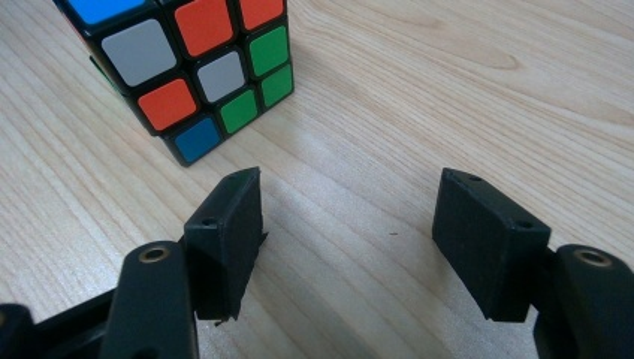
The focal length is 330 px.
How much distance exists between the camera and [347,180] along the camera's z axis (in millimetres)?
117

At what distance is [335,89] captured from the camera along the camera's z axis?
139 millimetres

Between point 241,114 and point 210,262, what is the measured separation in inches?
2.87

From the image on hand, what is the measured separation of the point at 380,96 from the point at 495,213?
82mm

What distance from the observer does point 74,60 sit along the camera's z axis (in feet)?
0.49

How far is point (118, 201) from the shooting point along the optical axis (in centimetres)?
11.3

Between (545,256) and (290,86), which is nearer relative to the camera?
(545,256)

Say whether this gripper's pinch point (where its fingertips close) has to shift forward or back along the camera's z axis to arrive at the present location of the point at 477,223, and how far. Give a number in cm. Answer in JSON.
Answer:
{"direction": "back", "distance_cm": 3.9}

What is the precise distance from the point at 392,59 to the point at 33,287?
0.518ft

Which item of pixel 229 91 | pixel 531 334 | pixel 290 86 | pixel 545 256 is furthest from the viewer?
pixel 290 86

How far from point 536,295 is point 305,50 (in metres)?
0.13

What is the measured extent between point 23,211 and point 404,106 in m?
0.14

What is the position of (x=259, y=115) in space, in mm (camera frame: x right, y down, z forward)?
(-23, -25, 131)

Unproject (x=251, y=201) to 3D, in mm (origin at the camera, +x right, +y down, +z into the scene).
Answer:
(-16, 6, 83)

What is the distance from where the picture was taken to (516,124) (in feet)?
0.42

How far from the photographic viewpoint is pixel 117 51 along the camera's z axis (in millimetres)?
79

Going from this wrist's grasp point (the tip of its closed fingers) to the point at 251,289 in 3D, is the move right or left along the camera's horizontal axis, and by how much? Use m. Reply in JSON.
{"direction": "left", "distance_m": 0.028}

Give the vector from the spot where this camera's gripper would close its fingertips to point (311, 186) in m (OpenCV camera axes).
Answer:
(-0.011, -0.004, 0.003)

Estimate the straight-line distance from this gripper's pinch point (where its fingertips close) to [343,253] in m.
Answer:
0.02

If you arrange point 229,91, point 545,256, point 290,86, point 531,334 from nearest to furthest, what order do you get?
point 545,256 → point 531,334 → point 229,91 → point 290,86

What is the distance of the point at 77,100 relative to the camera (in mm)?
137

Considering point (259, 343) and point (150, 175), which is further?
point (150, 175)

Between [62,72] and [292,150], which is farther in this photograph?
[62,72]

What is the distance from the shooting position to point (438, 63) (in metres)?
0.15

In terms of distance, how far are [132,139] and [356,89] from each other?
0.305 ft

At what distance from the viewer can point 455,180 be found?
8.3 centimetres

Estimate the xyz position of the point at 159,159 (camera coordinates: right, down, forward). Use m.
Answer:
(-0.059, -0.007, 0.122)
